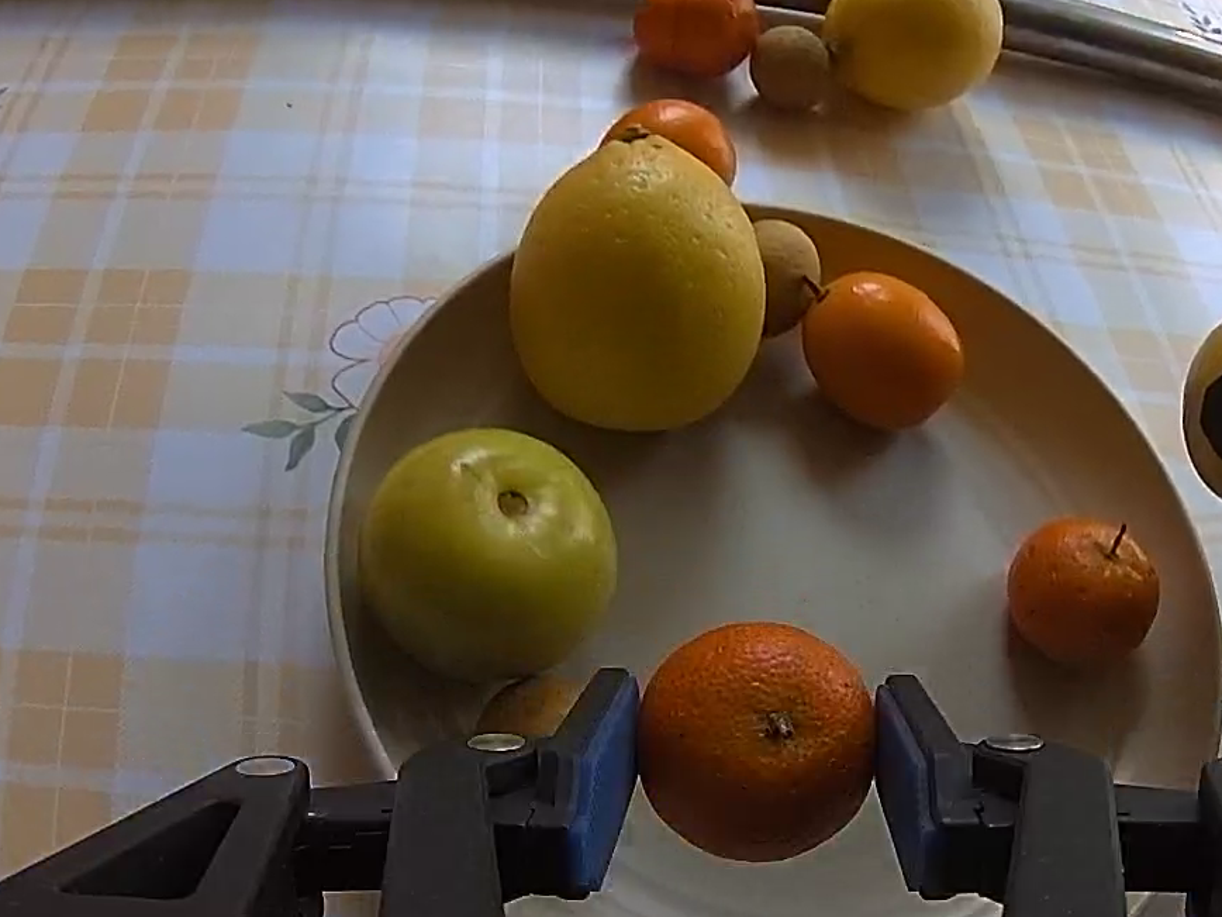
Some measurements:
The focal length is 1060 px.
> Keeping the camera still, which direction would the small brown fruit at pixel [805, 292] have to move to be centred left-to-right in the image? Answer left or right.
left
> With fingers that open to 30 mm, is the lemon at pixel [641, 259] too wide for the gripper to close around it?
yep
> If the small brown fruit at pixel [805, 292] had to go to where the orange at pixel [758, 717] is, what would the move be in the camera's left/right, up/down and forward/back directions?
13 mm to the left, 72 mm down, 122 mm back
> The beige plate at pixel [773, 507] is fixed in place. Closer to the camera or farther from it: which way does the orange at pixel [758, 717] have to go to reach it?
farther
